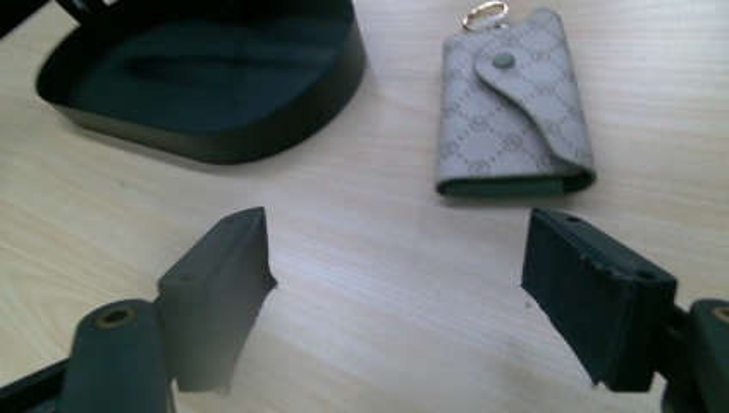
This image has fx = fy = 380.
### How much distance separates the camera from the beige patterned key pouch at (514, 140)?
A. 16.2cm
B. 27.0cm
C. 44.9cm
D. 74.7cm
A

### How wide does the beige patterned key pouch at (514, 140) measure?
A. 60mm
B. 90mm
A

